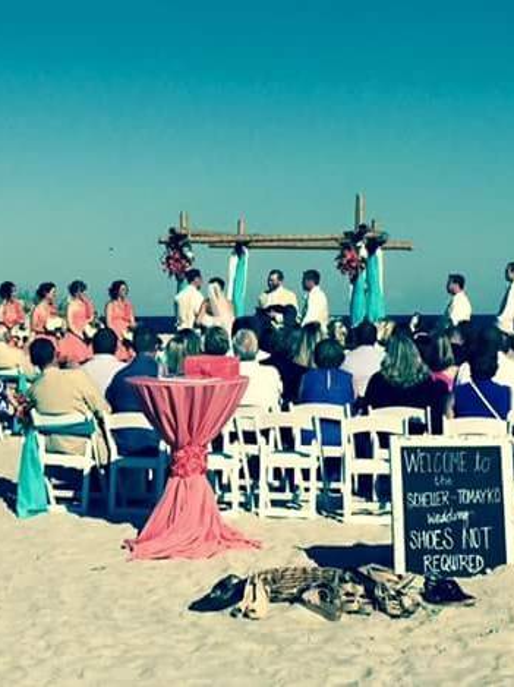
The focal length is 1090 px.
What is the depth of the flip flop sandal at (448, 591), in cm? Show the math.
Edges: (422, 593), (475, 597)
Actual span ~ 28.7 cm
Span in the image = sqrt((475 - 422)**2 + (597 - 593)**2) = 53 px
Depth = focal length * actual span / span in the image = 1090 * 28.7 / 53 = 590.2 cm
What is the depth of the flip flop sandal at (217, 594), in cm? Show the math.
Edges: (200, 612), (244, 576)
Actual span ~ 30.9 cm
Span in the image = sqrt((244 - 200)**2 + (612 - 576)**2) = 57 px
Depth = focal length * actual span / span in the image = 1090 * 30.9 / 57 = 590.9 cm
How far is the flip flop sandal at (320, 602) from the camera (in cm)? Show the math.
Edges: (298, 602), (341, 602)
Actual span ~ 22.7 cm
Span in the image = 341 - 298 = 43 px
Depth = focal length * actual span / span in the image = 1090 * 22.7 / 43 = 575.4 cm
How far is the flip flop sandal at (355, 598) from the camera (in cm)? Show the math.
Edges: (342, 608), (373, 608)
Actual span ~ 16.6 cm
Span in the image = 373 - 342 = 31 px
Depth = focal length * actual span / span in the image = 1090 * 16.6 / 31 = 583.7 cm
